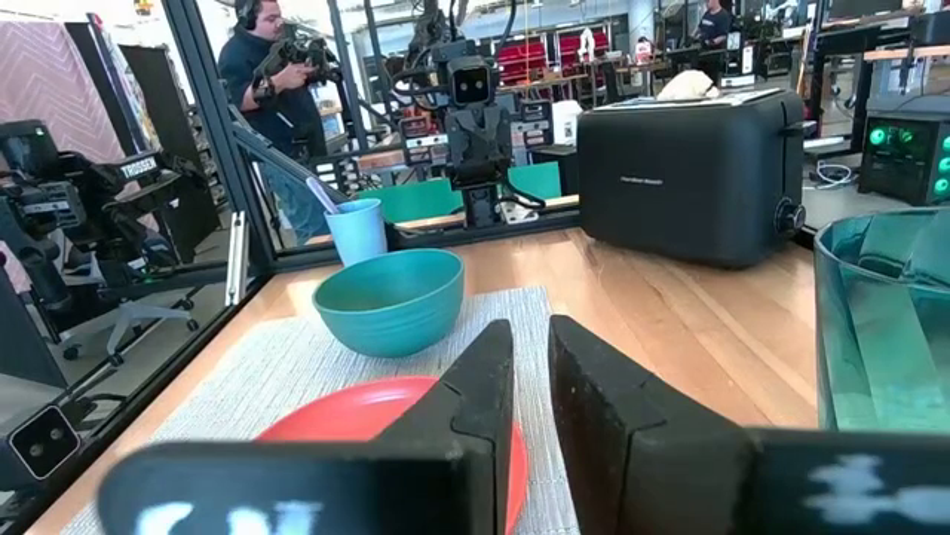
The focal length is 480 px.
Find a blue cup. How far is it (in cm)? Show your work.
Location: (358, 229)
Endpoints: (333, 238), (384, 222)
Size in pixels = √((384 − 333)² + (238 − 222)²) = 53 px
Actual size ≈ 7.2 cm
Distance from the camera = focal length × actual size ÷ size in pixels = 480 × 7.2 ÷ 53 = 65.2 cm
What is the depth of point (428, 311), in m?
0.428
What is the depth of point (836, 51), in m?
3.944
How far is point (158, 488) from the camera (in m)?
0.035
